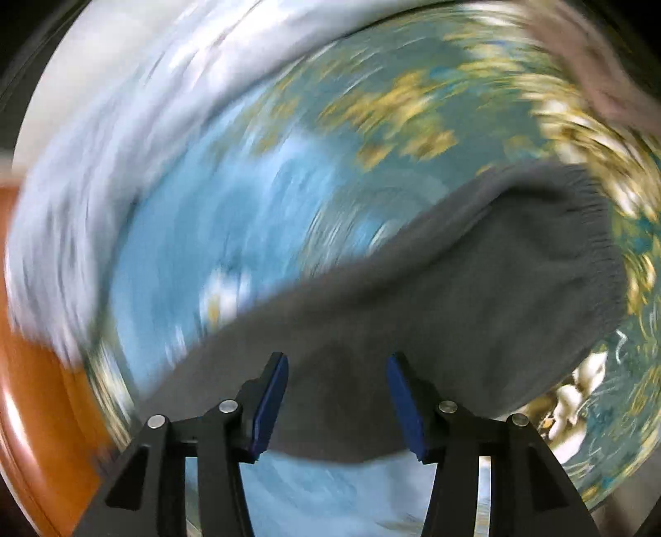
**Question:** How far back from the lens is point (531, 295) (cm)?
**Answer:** It's about 14.1 centimeters away.

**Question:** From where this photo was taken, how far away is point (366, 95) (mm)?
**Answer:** Roughly 185 millimeters from the viewpoint.

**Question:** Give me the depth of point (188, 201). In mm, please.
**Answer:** About 247 millimeters.

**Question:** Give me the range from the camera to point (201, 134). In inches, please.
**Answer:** Depth: 9.5 inches.

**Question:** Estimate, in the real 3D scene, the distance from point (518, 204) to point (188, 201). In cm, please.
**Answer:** My estimate is 32.3 centimeters.

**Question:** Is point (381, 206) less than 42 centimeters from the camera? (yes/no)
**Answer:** yes

